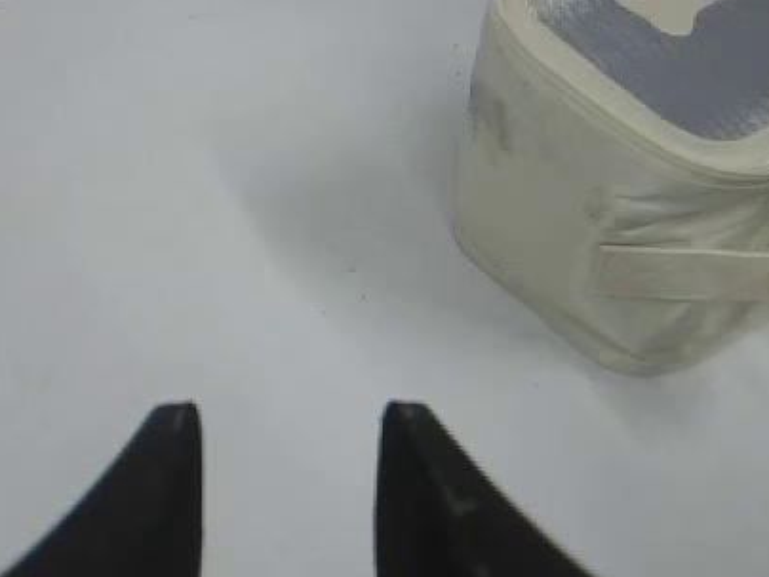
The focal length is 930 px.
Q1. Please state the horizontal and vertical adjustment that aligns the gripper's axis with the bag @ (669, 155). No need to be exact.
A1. 5 in right, 1 in down

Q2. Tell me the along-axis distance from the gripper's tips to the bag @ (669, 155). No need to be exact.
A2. 9 in

